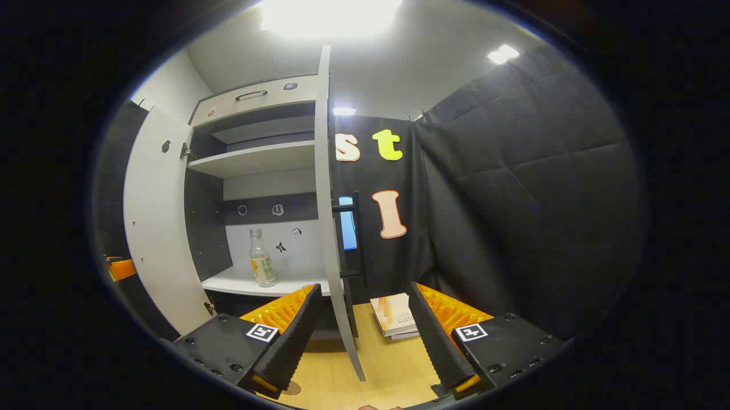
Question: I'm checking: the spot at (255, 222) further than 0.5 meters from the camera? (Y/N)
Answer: Y

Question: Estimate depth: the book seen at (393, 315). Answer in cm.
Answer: 57.3 centimeters

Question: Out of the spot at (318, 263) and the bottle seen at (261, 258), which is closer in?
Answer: The bottle seen at (261, 258)

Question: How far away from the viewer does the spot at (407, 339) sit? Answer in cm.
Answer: 51.5 centimeters

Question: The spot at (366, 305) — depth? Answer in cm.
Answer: 81.8 centimeters

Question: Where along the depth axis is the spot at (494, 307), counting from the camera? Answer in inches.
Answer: 21.6 inches

